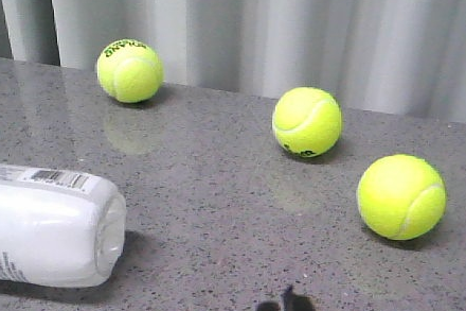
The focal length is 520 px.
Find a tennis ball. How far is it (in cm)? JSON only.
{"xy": [399, 191], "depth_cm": 38.4}
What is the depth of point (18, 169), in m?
0.321
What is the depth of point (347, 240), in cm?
41.1
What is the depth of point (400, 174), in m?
0.390
